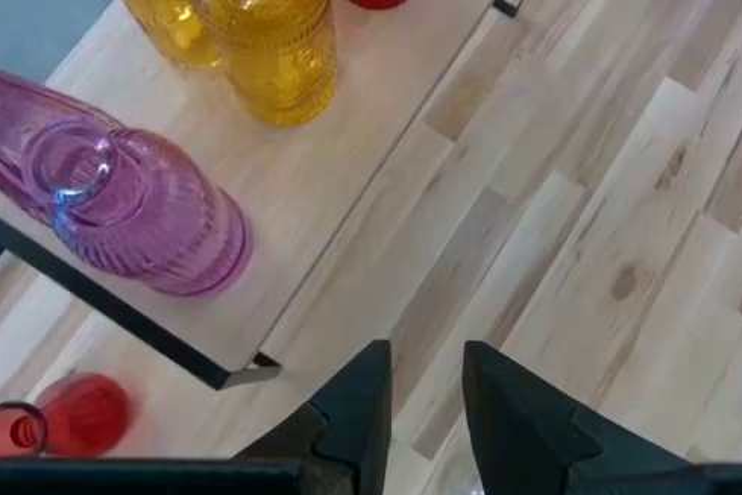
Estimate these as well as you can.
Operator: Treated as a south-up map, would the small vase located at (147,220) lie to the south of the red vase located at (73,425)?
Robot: yes
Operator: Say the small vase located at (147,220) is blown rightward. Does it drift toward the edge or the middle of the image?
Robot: the middle
